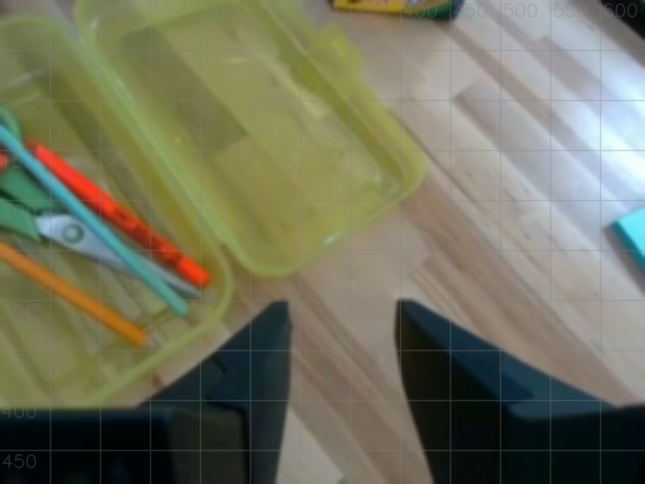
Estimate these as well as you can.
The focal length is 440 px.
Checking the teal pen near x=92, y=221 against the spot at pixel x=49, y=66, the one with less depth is the teal pen near x=92, y=221.
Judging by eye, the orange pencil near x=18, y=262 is 23.0 centimeters from the camera.
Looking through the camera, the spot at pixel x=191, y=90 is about 29.1 centimeters away.
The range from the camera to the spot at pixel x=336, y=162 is 29.1 centimeters.
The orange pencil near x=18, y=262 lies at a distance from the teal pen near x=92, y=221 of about 4.5 centimeters.
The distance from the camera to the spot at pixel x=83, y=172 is 26.0 centimeters.
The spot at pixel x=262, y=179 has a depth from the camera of 27.8 centimeters.
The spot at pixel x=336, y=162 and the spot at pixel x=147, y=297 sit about 14.6 centimeters from each other.
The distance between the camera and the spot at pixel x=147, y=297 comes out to 24.2 centimeters.
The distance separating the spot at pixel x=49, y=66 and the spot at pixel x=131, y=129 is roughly 7.3 centimeters.
